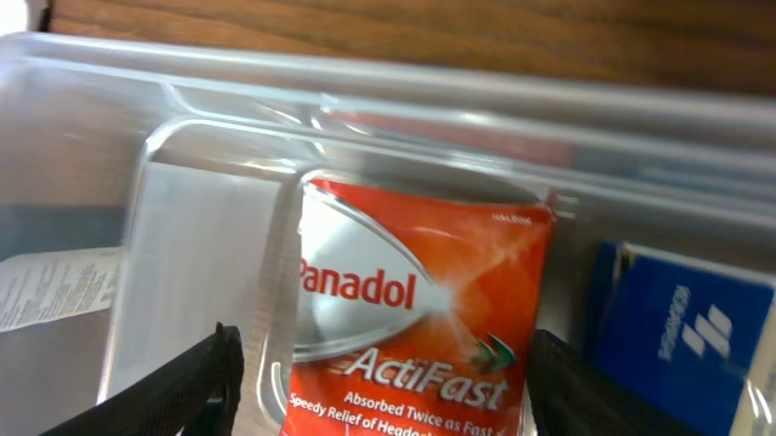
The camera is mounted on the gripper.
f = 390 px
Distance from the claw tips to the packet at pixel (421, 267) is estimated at 2.4 cm.
